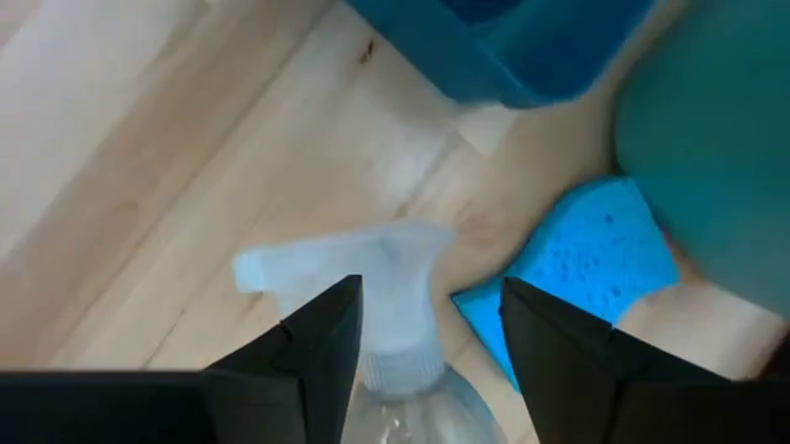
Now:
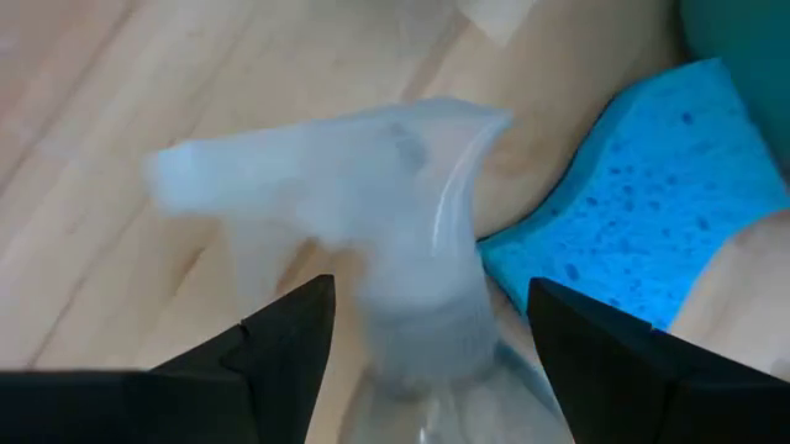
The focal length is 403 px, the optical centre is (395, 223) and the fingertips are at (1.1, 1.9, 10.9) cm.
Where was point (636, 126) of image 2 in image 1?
[573, 222]
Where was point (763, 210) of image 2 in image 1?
[658, 285]
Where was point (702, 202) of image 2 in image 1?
[617, 277]
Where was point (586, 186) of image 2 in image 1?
[535, 262]
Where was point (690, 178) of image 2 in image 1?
[609, 260]
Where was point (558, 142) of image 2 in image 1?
[520, 225]
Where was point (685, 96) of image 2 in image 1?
[609, 204]
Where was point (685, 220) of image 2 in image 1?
[603, 288]
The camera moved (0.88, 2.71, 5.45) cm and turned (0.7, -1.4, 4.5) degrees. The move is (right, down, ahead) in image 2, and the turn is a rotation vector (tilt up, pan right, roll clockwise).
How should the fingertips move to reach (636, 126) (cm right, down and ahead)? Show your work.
Match in image 1: (573, 222)
Lens distortion: small
With the camera's turn undone = (573, 222) rotated by (-0.7, 1.4, -4.5) degrees = (584, 212)
Shift in y = 212 − 126 = 86 px
Pixels from centre = 212 − 223 = -11 px
Depth = (focal length × move down − pixels from centre × move ahead) ÷ shift = (403 × 2.71 − (-11) × 5.45) ÷ 86 = (1092.13 − (-59.95)) ÷ 86 = 1152.08 ÷ 86 = 13.4 cm
Right of the camera = (x − centre x) × depth ÷ focal length = (636 − 395) × 13.4 ÷ 403 = 8.0 cm
Down from the camera = (y − centre y) × depth ÷ focal length = (126 − 223) × 13.4 ÷ 403 = -3.2 cm
Offset = (right, down, depth) − fingertips = (8.0, -3.2, 13.4) − (1.1, 1.9, 10.9) = (6.9, -5.1, 2.5) cm
If I closed now, would that point be between the fingertips? no
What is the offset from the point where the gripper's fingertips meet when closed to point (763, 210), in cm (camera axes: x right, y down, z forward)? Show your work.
Match in image 1: (658, 285)
Lens distortion: small
With the camera's turn undone = (658, 285) rotated by (-0.7, 1.4, -4.5) degrees = (677, 270)
Shift in x = 677 − 763 = -86 px
Pixels from centre = 677 − 395 = 282 px
Depth = (focal length × move right − pixels from centre × move ahead) ÷ shift = (403 × 0.88 − 282 × 5.45) ÷ (-86) = (354.64 − 1536.9) ÷ (-86) = -1182.26 ÷ (-86) = 13.7 cm
Right of the camera ≈ 12.7 cm
Down from the camera ≈ -0.4 cm
Offset = (right, down, depth) − fingertips = (12.7, -0.4, 13.7) − (1.1, 1.9, 10.9) = (11.6, -2.3, 2.8) cm
If I closed now, would that point be between the fingertips? no
